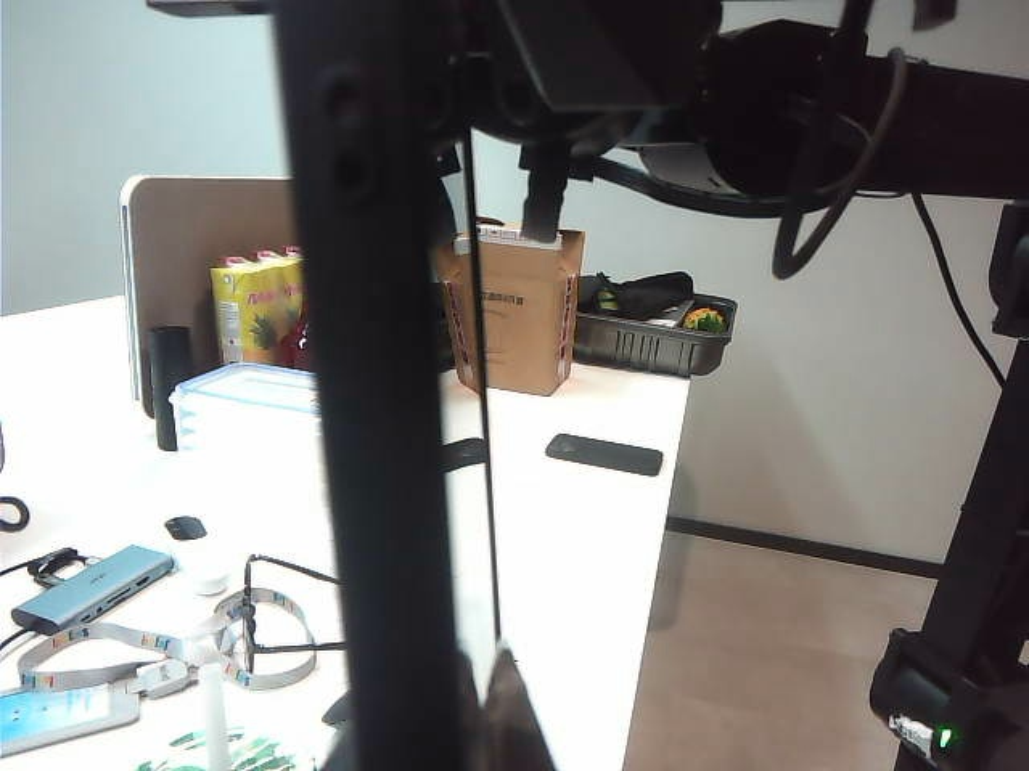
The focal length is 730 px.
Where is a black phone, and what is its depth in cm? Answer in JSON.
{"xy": [587, 450], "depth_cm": 107.3}
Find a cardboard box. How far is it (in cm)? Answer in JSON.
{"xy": [531, 277], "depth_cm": 127.7}
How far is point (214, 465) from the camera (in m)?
0.872
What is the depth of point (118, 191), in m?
2.435
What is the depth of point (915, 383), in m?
2.128
